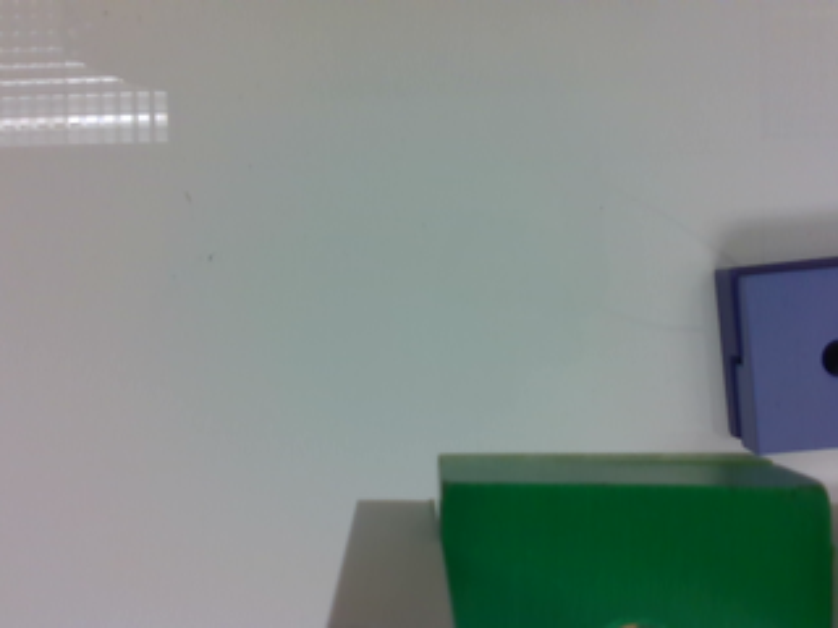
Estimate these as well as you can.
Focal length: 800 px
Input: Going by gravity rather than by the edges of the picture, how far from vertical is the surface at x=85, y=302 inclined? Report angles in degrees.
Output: 90
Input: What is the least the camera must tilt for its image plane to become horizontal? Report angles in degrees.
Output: 2
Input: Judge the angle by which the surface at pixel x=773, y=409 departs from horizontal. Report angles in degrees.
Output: 1
